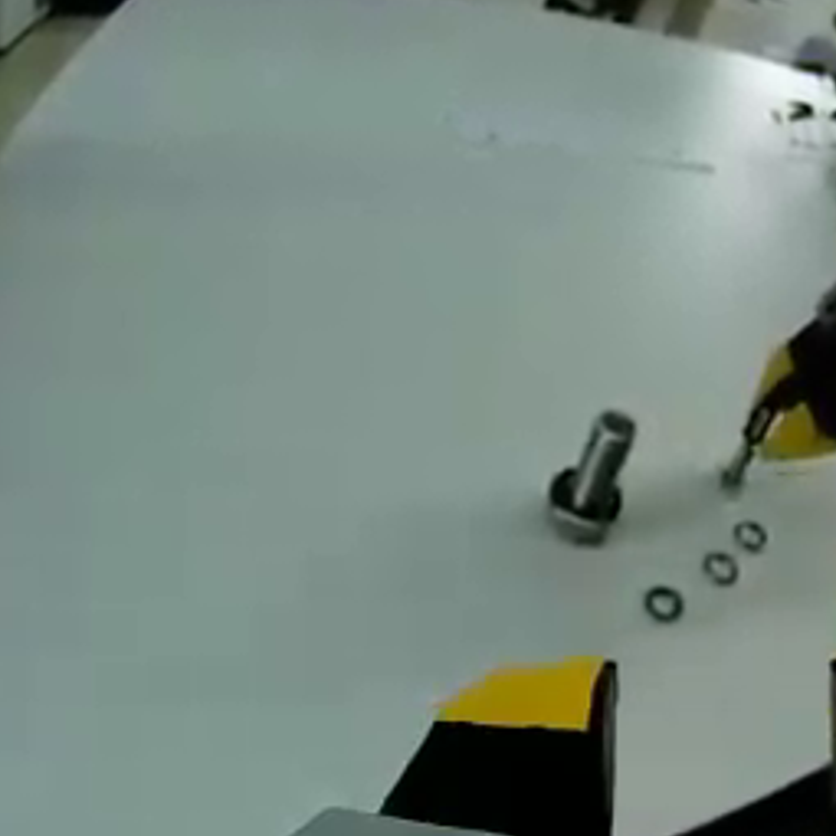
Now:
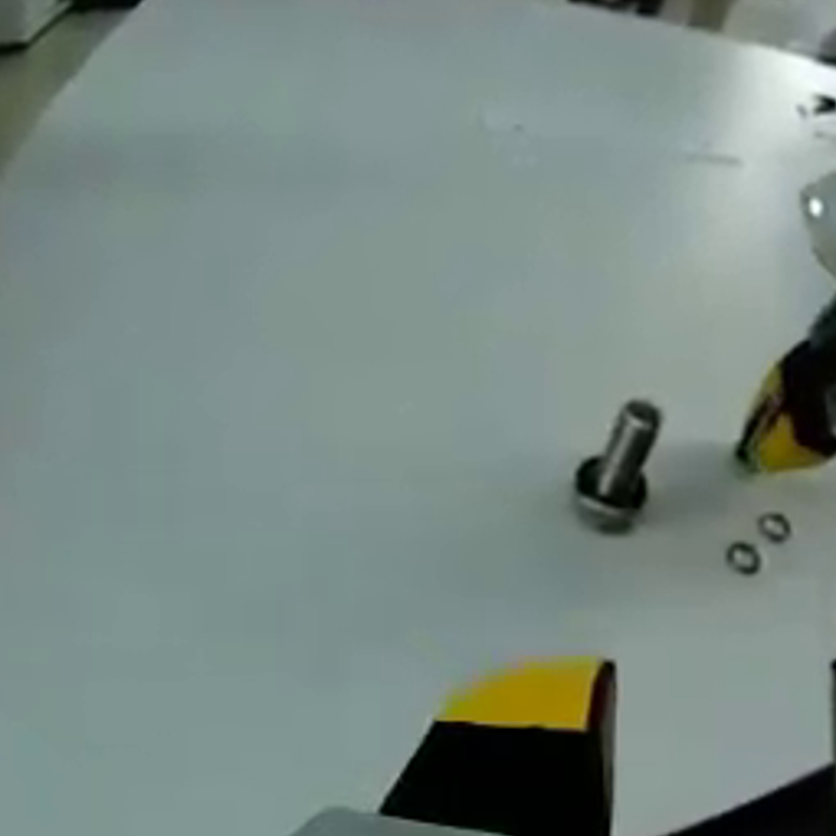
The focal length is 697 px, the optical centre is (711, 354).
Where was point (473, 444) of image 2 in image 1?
[449, 456]
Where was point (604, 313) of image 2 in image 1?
[579, 323]
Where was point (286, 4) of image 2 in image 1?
[266, 11]
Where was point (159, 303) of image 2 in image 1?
[134, 315]
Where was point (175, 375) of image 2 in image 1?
[151, 388]
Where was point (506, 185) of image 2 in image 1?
[481, 194]
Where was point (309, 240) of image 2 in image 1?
[284, 251]
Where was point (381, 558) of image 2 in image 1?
[358, 573]
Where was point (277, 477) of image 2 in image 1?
[253, 491]
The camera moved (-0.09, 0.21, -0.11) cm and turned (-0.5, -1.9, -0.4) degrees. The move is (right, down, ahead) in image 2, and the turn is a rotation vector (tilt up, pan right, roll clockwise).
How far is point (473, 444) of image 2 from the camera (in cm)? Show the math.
Match in image 1: (449, 456)
Lens distortion: too large to triangulate
Depth by eye ≈ 33.8 cm
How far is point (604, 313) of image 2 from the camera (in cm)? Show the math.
Match in image 1: (579, 323)
Lens distortion: small
With the camera's turn undone = (579, 323) rotated by (0.5, 1.9, 0.4) degrees = (603, 316)
Disparity in y = 316 − 313 = 3 px, too small to triangulate
Depth by eye ≈ 46.2 cm
